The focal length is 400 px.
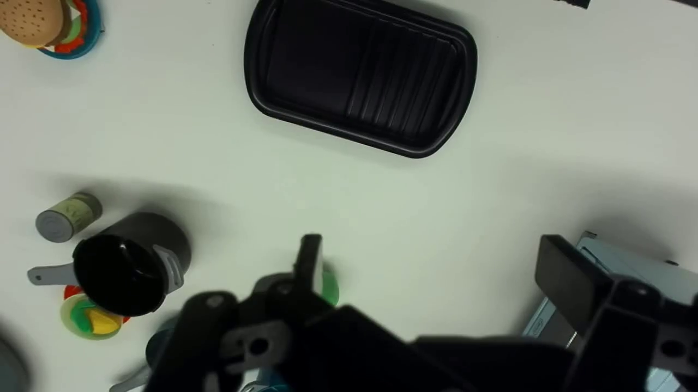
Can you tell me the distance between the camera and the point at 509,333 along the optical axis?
2.018 feet

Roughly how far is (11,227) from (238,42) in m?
0.410

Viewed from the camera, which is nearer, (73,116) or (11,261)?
(73,116)

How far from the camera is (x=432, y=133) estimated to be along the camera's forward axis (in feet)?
1.569

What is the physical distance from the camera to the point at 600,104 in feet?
1.582

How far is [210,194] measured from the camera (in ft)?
1.742

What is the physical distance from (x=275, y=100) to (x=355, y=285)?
28.5 centimetres

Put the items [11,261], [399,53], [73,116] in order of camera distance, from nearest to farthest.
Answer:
[399,53]
[73,116]
[11,261]

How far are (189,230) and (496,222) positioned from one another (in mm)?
420

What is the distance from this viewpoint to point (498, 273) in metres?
0.574

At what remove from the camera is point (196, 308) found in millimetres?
104

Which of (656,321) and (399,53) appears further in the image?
(399,53)

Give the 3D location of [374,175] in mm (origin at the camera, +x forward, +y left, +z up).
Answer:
(520, -31, 29)

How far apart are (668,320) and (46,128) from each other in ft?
2.030

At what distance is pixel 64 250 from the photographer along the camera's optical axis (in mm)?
562

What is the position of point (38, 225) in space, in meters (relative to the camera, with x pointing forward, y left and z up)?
(0.477, 0.371, -0.034)

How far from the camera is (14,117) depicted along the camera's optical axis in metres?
0.493

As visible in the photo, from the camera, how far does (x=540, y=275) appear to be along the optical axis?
0.518 ft

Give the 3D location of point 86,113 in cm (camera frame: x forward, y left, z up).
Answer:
(49.2, 32.4, 10.3)

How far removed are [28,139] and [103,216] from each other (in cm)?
12.8

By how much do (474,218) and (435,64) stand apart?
0.695 ft

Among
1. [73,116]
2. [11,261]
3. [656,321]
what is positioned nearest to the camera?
[656,321]

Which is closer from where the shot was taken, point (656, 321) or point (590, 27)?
point (656, 321)
